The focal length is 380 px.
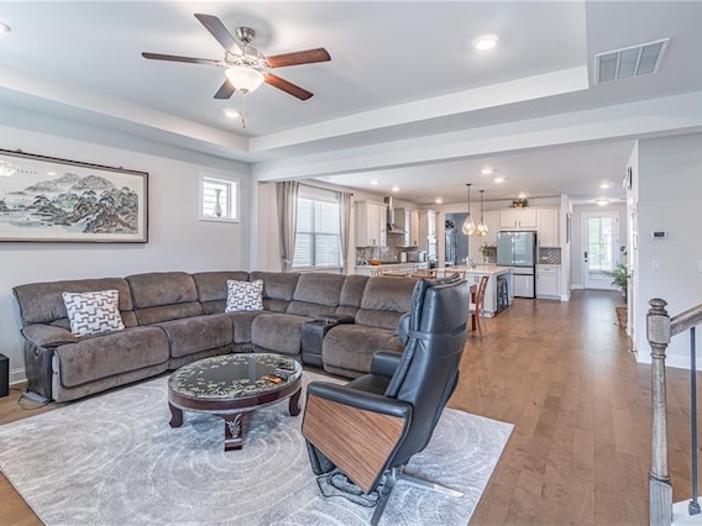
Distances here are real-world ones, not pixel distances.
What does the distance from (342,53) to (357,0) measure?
0.64 metres

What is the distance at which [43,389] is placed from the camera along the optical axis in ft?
10.7

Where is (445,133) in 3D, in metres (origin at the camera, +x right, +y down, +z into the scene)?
(1.09, -1.48, 4.35)

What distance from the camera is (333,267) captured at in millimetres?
7964

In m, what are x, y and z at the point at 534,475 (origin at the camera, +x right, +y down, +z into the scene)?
(1.07, 1.24, 2.20)

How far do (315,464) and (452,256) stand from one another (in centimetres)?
1035

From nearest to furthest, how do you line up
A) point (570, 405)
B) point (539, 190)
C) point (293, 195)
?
point (570, 405) → point (293, 195) → point (539, 190)

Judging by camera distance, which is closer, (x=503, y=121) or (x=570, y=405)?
(x=570, y=405)

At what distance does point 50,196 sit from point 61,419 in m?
2.31

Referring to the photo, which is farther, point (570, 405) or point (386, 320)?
point (386, 320)

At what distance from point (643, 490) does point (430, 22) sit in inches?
120

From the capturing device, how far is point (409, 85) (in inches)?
139

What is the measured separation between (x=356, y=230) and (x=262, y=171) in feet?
10.00

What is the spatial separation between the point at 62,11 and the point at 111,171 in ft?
7.24

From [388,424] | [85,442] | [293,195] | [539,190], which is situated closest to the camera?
[388,424]

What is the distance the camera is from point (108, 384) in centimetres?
345

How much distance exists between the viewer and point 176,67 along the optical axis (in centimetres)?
326

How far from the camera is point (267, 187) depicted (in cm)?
633

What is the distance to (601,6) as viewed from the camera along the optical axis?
2.03 metres

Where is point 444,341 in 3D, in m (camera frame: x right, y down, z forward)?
(0.42, 0.35, 1.70)

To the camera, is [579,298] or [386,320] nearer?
[386,320]

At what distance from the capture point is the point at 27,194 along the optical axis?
3871 millimetres

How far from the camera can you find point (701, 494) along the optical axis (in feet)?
6.58
